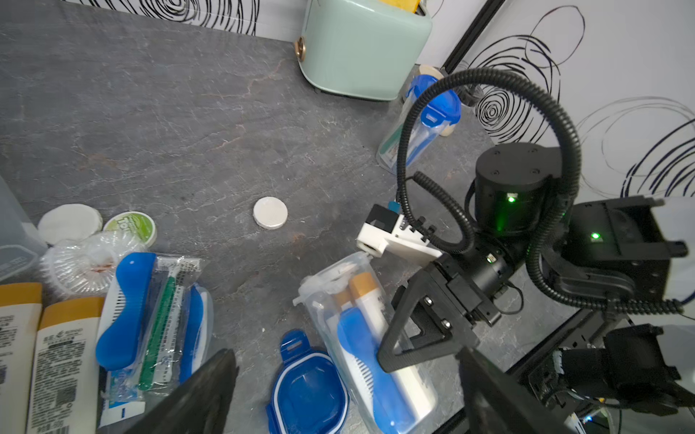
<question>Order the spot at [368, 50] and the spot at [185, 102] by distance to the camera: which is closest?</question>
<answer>spot at [185, 102]</answer>
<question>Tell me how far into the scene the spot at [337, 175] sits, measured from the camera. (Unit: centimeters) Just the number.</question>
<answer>42.1</answer>
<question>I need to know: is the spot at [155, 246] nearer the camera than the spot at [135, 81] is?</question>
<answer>yes</answer>
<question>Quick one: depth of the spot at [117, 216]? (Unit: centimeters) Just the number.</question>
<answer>26.7</answer>
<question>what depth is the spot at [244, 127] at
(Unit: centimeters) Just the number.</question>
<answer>39.3</answer>
